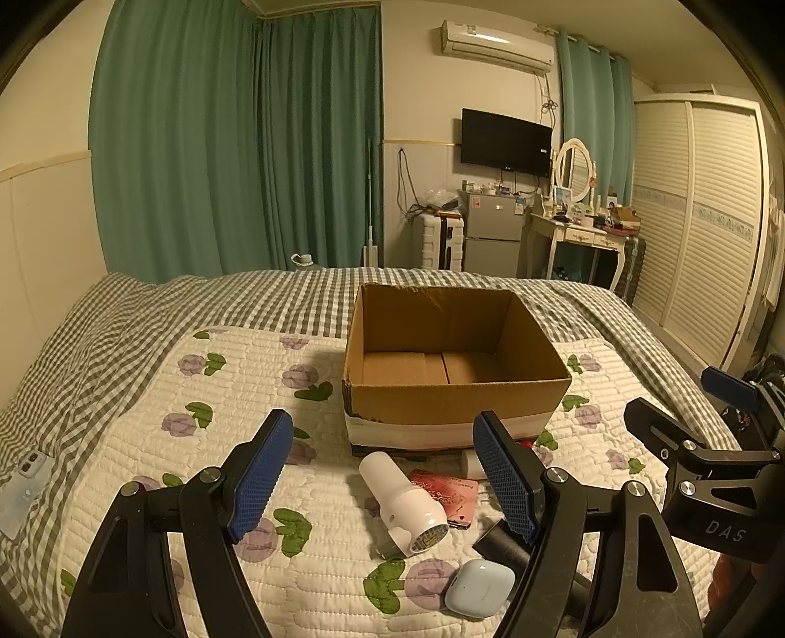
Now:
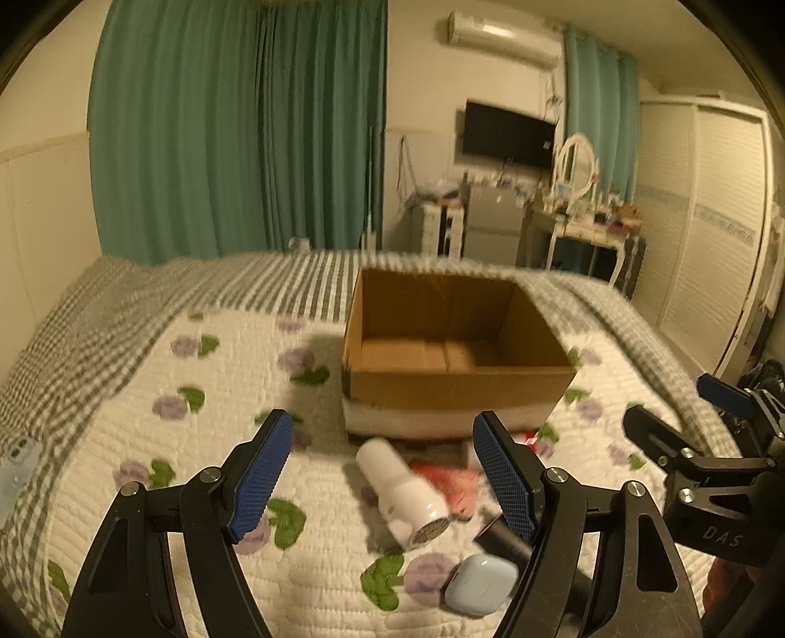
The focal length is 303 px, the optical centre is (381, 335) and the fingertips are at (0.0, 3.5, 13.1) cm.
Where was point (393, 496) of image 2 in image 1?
[393, 505]
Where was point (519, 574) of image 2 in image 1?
[517, 578]
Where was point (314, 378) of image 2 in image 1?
[318, 394]
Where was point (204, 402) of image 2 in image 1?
[212, 419]
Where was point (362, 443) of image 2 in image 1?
[364, 456]
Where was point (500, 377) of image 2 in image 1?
[498, 386]
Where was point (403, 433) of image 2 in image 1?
[403, 445]
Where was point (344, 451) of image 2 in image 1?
[347, 463]
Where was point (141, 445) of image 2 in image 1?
[152, 461]
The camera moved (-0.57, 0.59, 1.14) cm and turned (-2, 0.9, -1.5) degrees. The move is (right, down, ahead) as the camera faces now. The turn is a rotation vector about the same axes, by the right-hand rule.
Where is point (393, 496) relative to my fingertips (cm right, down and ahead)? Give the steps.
In image 1: (393, 505)
Lens distortion: too large to triangulate
Estimated depth ≈ 19.2 cm
Right of the camera ≈ 0.8 cm
Down from the camera ≈ 11.3 cm
Offset = (right, down, depth) - fingertips = (0.8, 11.3, 19.2) - (0.0, 3.5, 13.1) = (0.8, 7.8, 6.1) cm
Between the fingers? no
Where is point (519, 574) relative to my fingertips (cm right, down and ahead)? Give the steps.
In image 1: (517, 578)
Lens distortion: too large to triangulate
Estimated depth ≈ 15.4 cm
Right of the camera ≈ 10.3 cm
Down from the camera ≈ 17.8 cm
Offset = (right, down, depth) - fingertips = (10.3, 17.8, 15.4) - (0.0, 3.5, 13.1) = (10.3, 14.3, 2.3) cm
Between the fingers? no
